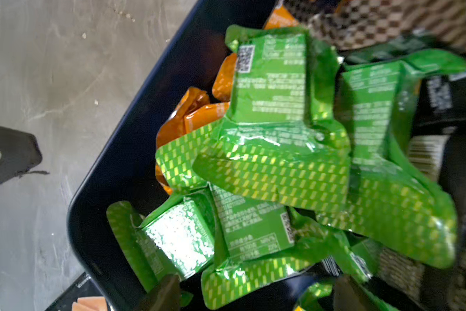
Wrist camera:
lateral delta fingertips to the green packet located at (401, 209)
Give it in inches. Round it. right: 2
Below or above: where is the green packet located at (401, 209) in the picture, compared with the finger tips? above
